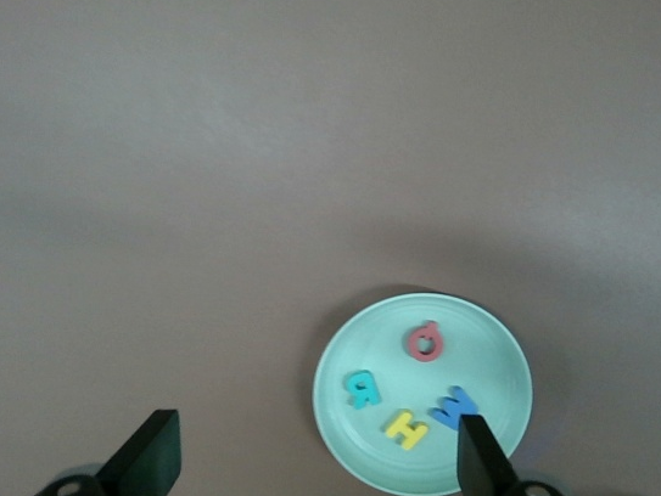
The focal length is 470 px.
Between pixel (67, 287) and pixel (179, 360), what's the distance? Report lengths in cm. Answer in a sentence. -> The distance of pixel (67, 287) from pixel (179, 360) is about 12.7 cm.
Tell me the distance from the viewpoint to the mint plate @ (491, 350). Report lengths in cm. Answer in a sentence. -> In camera coordinates, the mint plate @ (491, 350) has a depth of 43.4 cm.
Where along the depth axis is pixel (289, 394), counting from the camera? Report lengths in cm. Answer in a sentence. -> Pixel (289, 394) lies at roughly 46.1 cm from the camera.
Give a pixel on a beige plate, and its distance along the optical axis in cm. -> This image doesn't seem to have a beige plate in it.
